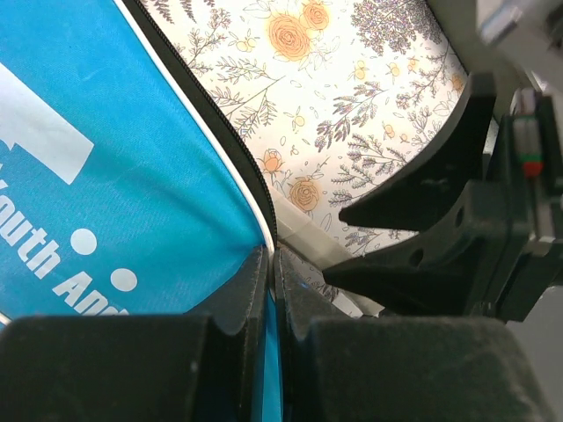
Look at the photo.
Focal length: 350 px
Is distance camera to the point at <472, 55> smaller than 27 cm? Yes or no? No.
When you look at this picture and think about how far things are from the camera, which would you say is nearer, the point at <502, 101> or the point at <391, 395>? The point at <391, 395>.
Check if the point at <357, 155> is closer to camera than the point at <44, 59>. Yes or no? No.
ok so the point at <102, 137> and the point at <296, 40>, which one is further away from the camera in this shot The point at <296, 40>.
